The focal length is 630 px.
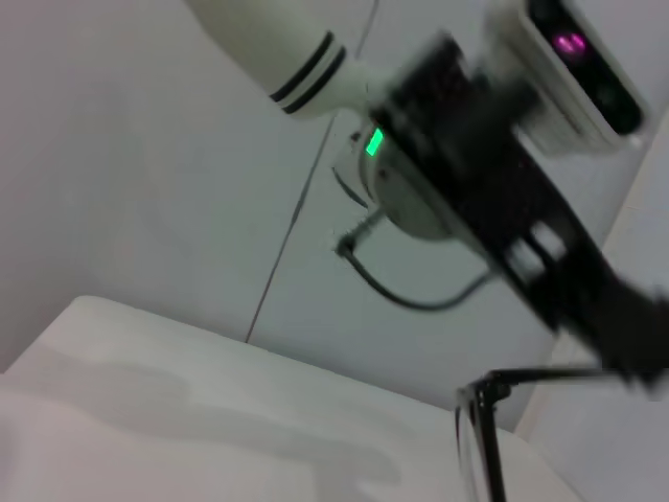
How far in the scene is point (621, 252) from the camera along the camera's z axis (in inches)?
30.01

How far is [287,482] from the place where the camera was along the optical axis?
50.7cm

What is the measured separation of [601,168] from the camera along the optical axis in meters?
0.768

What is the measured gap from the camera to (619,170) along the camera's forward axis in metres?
0.772

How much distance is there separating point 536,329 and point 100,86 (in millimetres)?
587

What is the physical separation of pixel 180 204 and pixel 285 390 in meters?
0.233

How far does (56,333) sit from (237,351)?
19.3 centimetres

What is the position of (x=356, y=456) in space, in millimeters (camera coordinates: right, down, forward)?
(15, 191, 596)

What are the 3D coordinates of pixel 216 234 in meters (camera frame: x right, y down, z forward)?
(-0.140, -0.020, 0.711)

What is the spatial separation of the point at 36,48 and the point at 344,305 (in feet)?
1.398

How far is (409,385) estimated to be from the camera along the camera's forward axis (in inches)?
31.65

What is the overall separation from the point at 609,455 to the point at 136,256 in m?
0.561

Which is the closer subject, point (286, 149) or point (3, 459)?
point (3, 459)

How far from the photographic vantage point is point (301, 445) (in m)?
0.574

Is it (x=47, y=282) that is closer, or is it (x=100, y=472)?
(x=100, y=472)

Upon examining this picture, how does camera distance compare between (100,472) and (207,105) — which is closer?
(100,472)

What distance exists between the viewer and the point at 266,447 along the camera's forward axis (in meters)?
0.544

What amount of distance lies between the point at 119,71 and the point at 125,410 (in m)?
0.347

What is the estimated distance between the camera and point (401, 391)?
2.640ft

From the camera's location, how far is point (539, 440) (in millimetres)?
791

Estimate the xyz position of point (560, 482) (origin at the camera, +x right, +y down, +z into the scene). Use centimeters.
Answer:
(25.6, 26.9, 74.7)
